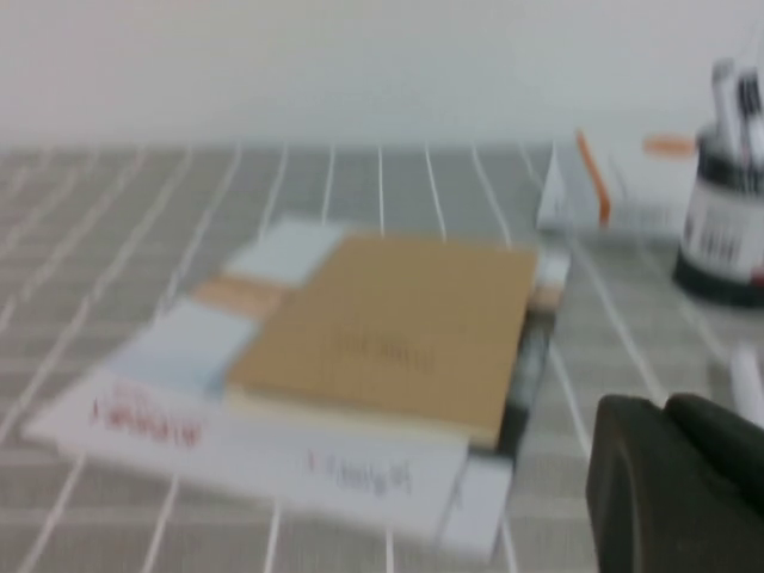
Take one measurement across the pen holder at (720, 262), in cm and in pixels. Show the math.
Physical size ≈ 10.5 cm
Edges: (718, 139), (718, 302)
Size in pixels = 302 - 139 = 163 px
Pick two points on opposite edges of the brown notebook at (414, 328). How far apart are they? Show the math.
Physical size ≈ 14.2 cm
Edges: (289, 302), (515, 349)
Size in pixels = √((515 - 289)² + (349 - 302)²) = 231 px
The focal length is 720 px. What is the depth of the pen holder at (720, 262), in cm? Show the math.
Depth = focal length × physical size / size in pixels = 720 × 10.5 / 163 = 46.4 cm
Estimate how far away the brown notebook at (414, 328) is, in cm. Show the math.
Depth = focal length × physical size / size in pixels = 720 × 14.2 / 231 = 44.3 cm
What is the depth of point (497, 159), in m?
0.727
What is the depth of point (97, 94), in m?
0.764
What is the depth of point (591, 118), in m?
0.758
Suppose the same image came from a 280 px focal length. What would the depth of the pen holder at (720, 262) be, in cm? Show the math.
Depth = focal length × physical size / size in pixels = 280 × 10.5 / 163 = 18.0 cm
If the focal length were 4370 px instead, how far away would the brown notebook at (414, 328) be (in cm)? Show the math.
Depth = focal length × physical size / size in pixels = 4370 × 14.2 / 231 = 268.6 cm
